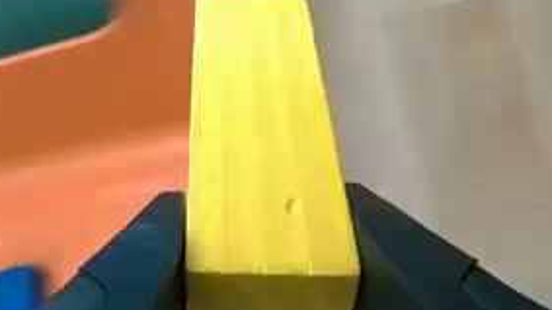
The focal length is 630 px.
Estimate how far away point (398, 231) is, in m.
0.09
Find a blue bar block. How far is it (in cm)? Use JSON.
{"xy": [14, 289], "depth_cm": 27.7}
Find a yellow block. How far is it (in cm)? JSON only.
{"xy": [270, 231], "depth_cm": 8.6}
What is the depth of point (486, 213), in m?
0.24
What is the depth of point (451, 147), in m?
0.25
